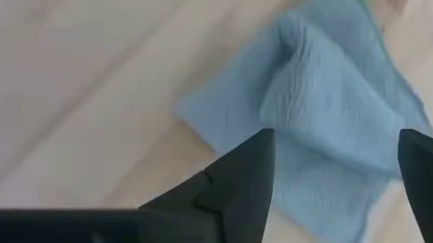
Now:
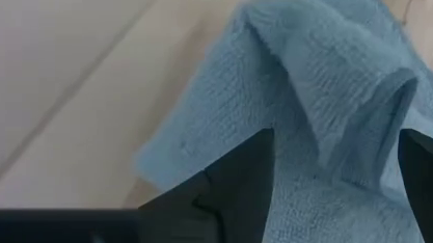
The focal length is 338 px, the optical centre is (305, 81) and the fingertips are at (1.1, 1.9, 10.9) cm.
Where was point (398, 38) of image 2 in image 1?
[377, 43]
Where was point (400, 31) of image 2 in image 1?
[380, 37]
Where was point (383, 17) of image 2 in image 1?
[369, 25]
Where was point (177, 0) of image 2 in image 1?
out of view
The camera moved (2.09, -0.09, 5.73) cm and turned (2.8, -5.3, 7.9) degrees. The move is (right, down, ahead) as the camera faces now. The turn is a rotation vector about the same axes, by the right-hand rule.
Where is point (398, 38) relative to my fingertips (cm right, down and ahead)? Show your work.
In image 1: (377, 43)
Lens distortion: small, but the parallax is too slight for a reliable depth
Estimated depth ≈ 18.4 cm
Right of the camera = (x - centre x) × depth / focal length = (398 - 305) × 18.4 / 338 = 5.1 cm
Down from the camera = (y - centre y) × depth / focal length = (38 - 81) × 18.4 / 338 = -2.3 cm
From the fingertips = (right, down, depth) - fingertips = (5.1, -2.3, 18.4) - (1.1, 1.9, 10.9) = (4.0, -4.2, 7.5) cm
Between the fingers? no
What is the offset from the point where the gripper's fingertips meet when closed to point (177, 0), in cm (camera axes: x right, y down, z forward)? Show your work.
In image 1: out of view, so can't triangulate
Estimated depth ≈ 16.8 cm
Right of the camera = (x - centre x) × depth / focal length = (177 - 305) × 16.8 / 338 = -6.4 cm
Down from the camera = (y - centre y) × depth / focal length = (0 - 81) × 16.8 / 338 = -4.0 cm
From the fingertips = (right, down, depth) - fingertips = (-6.4, -4.0, 16.8) - (1.1, 1.9, 10.9) = (-7.5, -5.9, 5.9) cm
Between the fingers? no
